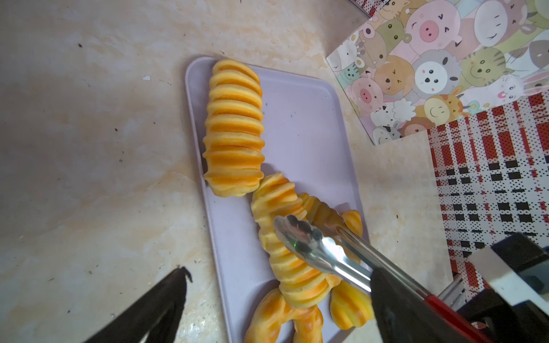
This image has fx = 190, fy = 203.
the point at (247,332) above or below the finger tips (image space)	below
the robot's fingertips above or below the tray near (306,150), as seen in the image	below
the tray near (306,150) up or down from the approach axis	down
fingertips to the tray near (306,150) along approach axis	9.0 inches
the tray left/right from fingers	right 1.9 inches
